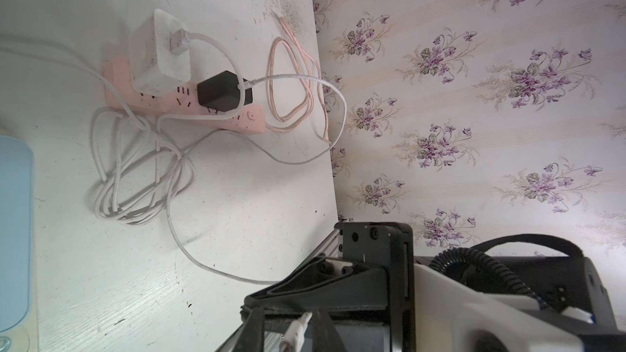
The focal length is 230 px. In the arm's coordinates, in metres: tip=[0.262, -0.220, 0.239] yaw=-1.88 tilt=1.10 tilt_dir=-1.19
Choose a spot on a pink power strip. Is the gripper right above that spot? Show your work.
Pink power strip: at (185, 104)
Spot straight below the gripper: (87, 263)
Gap right in the picture ≈ 0.069 m
Gap up in the picture ≈ 0.168 m
Picture right, in the arm's axes = (cos(yaw), sin(yaw)) = (cos(-1.88), sin(-1.88)) = (-0.304, -0.953)
Picture up, in the arm's axes = (-sin(yaw), cos(yaw)) = (0.953, -0.304)
Move = gap right × picture right + gap up × picture up = 0.069 × (-0.304, -0.953) + 0.168 × (0.953, -0.304) = (0.139, -0.117) m
New position = tip + move = (0.262, -0.220) + (0.139, -0.117) = (0.401, -0.337) m
Length of the move = √(0.139² + (-0.117)²) = 0.182 m
Lined up (within 0.02 m)? 0.182 ≥ 0.02, so no
